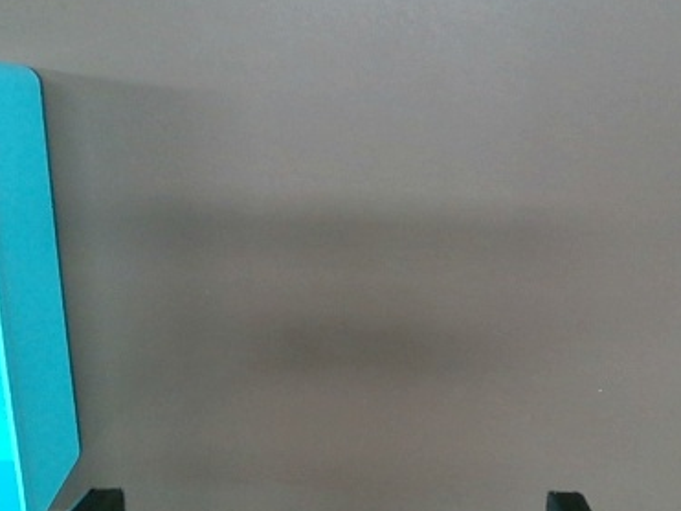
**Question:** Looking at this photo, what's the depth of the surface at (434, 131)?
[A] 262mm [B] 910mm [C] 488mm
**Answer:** [C] 488mm

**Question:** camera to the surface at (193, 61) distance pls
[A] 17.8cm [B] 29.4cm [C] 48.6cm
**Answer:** [C] 48.6cm

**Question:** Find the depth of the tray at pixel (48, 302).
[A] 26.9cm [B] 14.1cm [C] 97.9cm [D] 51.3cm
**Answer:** [D] 51.3cm

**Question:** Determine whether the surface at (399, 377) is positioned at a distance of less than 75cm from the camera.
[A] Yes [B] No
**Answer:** [A] Yes

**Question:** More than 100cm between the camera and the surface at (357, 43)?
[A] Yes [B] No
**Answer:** [B] No

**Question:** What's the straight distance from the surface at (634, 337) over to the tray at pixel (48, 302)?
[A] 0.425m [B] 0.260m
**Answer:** [A] 0.425m

